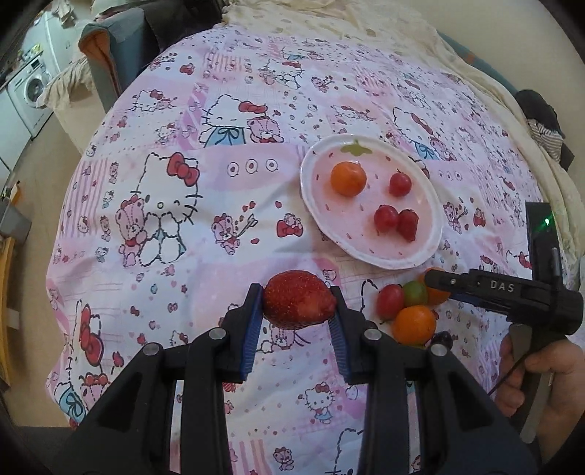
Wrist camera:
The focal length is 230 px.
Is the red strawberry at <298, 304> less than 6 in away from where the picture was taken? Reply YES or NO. YES
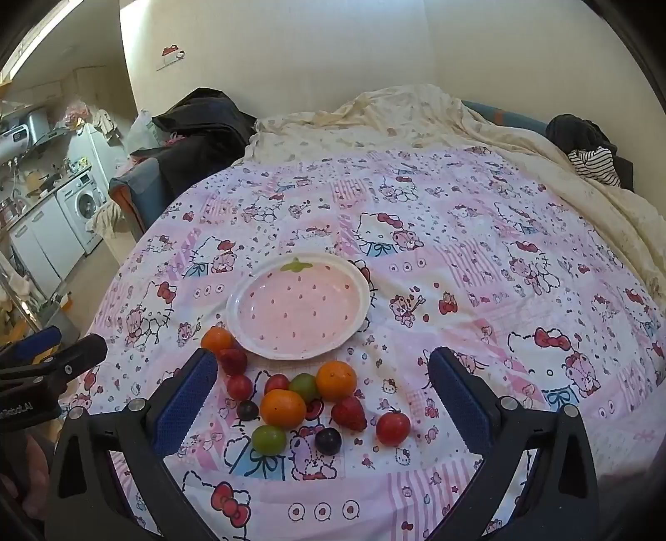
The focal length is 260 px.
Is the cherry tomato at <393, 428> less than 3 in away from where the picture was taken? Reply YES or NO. NO
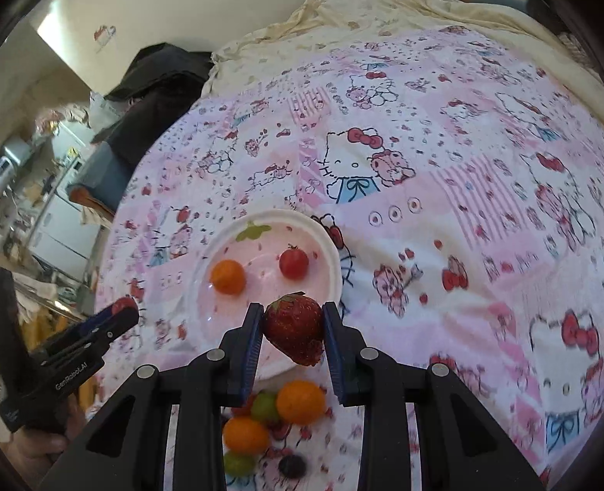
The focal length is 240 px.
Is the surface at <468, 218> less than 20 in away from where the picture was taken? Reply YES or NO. YES
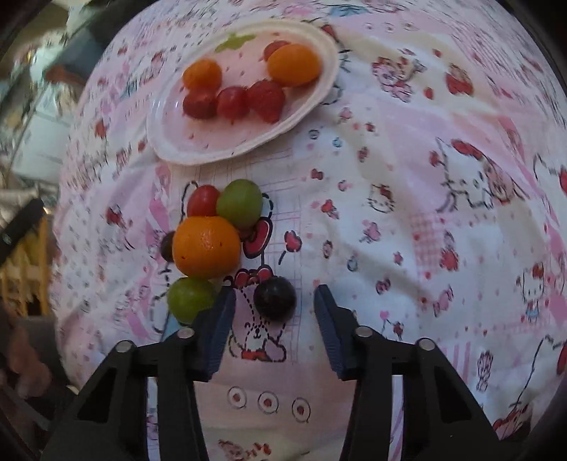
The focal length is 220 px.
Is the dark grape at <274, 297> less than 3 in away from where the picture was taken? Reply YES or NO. NO
